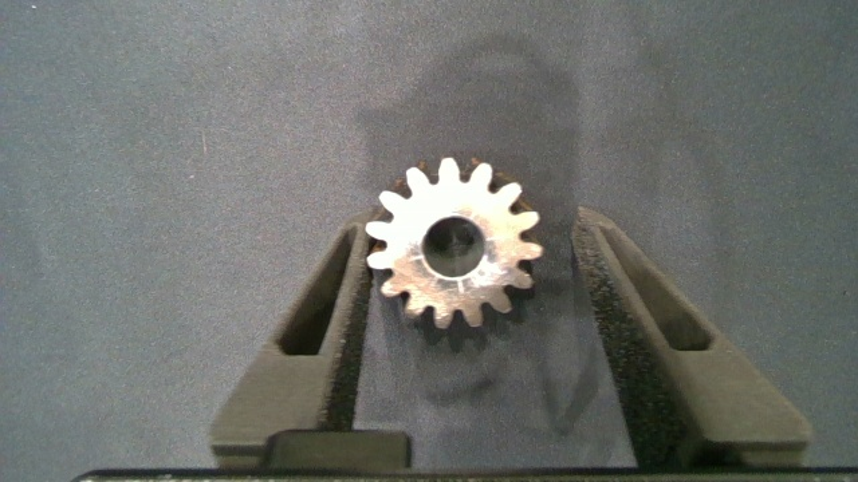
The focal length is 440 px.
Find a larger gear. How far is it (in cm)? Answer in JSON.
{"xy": [457, 249], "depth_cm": 11.6}
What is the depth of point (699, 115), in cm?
12.0
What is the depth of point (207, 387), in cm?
14.2
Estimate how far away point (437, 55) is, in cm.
11.8
